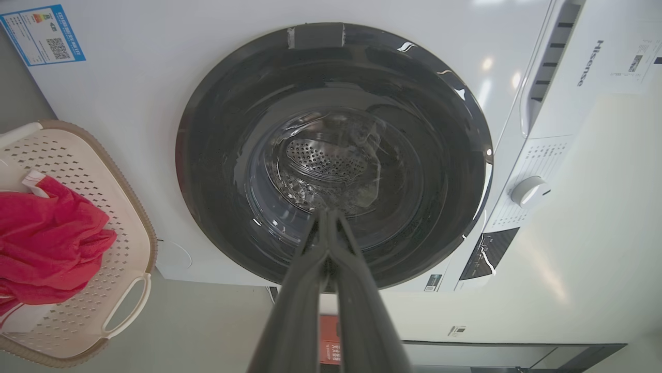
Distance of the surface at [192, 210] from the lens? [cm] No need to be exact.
43
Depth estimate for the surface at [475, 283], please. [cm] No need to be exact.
58
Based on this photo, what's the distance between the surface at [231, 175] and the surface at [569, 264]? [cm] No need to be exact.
80
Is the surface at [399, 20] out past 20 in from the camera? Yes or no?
No.
